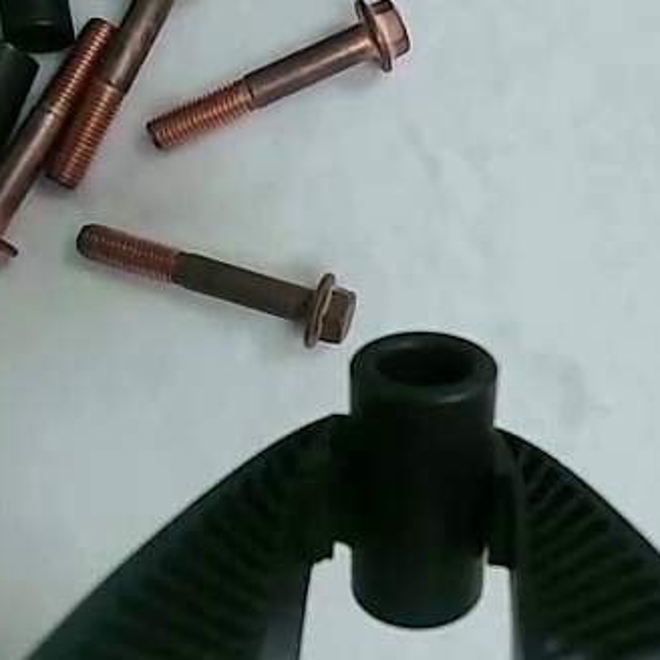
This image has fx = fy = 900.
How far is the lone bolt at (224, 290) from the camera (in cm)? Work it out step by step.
True span ≈ 6.6 cm
Edges: (106, 265), (352, 317)
Span in the image = √((352 − 106)² + (317 − 265)²) = 251 px
Distance = focal length × true span / span in the image = 900 × 6.6 / 251 = 23.7 cm
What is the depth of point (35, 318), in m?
0.241
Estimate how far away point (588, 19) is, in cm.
26.3
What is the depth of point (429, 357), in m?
0.139
